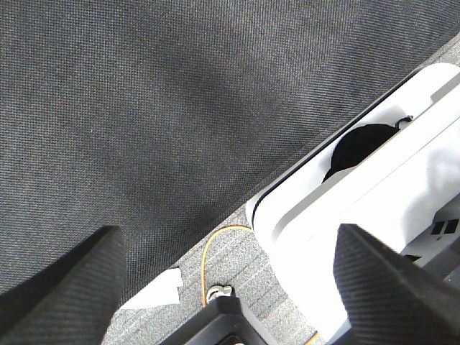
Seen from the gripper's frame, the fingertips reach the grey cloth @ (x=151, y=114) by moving 0.052 m to the left, 0.011 m up and 0.144 m forward.
